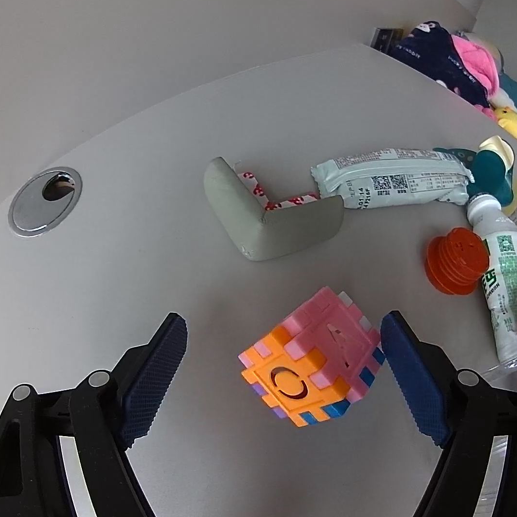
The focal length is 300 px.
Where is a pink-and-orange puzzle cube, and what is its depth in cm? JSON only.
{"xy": [313, 360], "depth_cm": 8.9}
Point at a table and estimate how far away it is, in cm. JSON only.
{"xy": [139, 143], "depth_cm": 20.4}
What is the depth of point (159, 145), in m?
0.21
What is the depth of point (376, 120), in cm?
28.8
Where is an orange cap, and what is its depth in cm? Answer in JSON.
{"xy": [458, 261], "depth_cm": 15.7}
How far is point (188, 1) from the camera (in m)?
0.18
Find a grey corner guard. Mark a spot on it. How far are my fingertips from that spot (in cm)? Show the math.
Where the fingertips would meet: at (284, 325), depth ≈ 13.1 cm
Grey corner guard: at (269, 225), depth ≈ 14.3 cm
Ahead = object depth − fingertip depth = 14.3 − 13.1 = 1.2 cm
Right of the fingertips ≈ -0.7 cm
Down from the fingertips ≈ -4.5 cm
Distance = √(ahead² + right² + down²) = √(1.2² + (-0.7)² + (-4.5)²) = 4.7 cm
